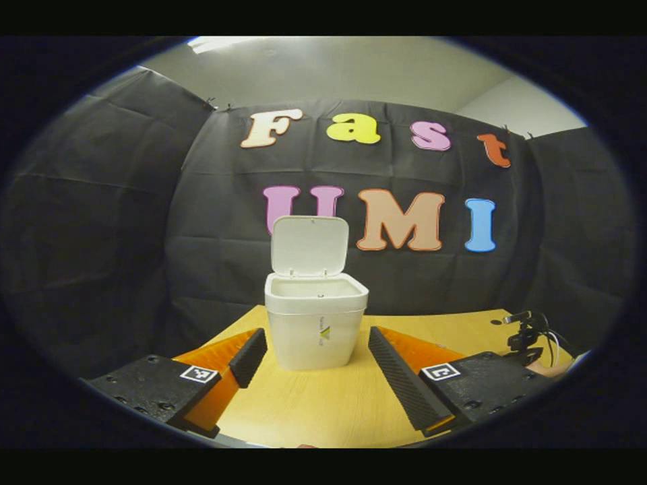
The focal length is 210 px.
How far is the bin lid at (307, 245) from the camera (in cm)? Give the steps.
Actual span ≈ 19.1 cm
Edges: (271, 245), (347, 245)
Span in the image = 347 − 271 = 76 px
Depth = focal length × actual span / span in the image = 210 × 19.1 / 76 = 52.8 cm
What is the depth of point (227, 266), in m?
0.814
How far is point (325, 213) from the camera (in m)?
0.780
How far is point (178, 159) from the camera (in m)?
0.740
